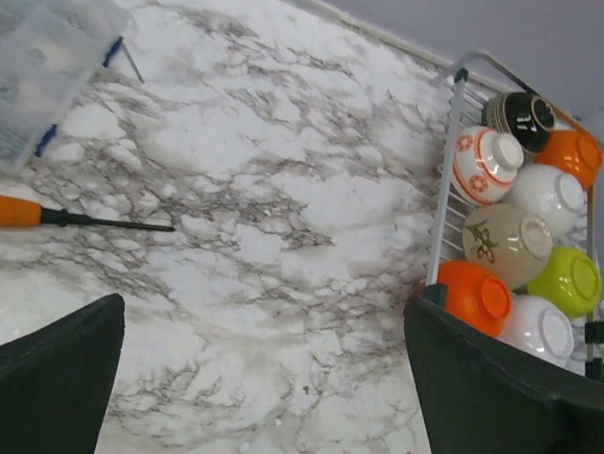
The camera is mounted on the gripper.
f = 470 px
- the screwdriver located at (17, 211) depth: 38.2 centimetres
- pixel (61, 52) to pixel (100, 90) straight line: 5.6 centimetres
- depth of pixel (500, 272): 57.7 centimetres
